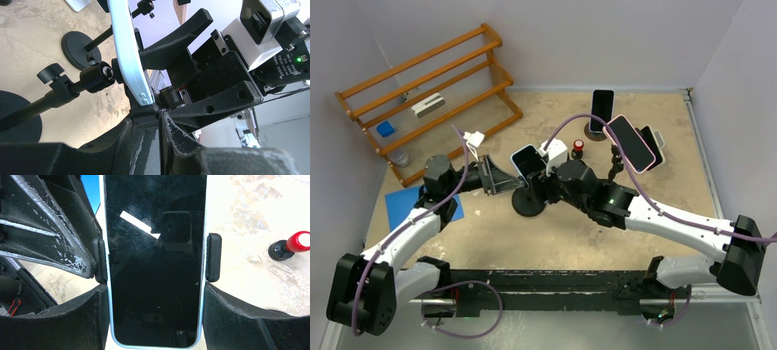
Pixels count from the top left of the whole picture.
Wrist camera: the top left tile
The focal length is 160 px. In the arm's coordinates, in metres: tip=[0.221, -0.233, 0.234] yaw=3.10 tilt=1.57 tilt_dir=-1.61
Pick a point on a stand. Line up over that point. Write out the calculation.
Stand: pixel (96, 76)
Going straight down, the gripper lands at: (28, 160)
Error right in the image ≈ -0.050 m (measured in the arm's xy plane; from this camera angle, the point appears right of the landing spot)
Error up in the image ≈ 0.025 m
Image right, in the arm's axes = (cos(yaw), sin(yaw)) = (cos(3.10), sin(3.10)) = (-0.999, 0.042)
Image up, in the arm's axes = (-sin(yaw), cos(yaw)) = (-0.042, -0.999)
Move = error right · image right + error up · image up = -0.050 · (-0.999, 0.042) + 0.025 · (-0.042, -0.999) = (0.049, -0.027) m
New position = tip + move = (0.221, -0.233) + (0.049, -0.027) = (0.270, -0.260) m
Distance to move = √(0.049² + (-0.027)²) = 0.056 m
Lined up to begin with (within 0.02 m)? 0.056 ≥ 0.02, so no
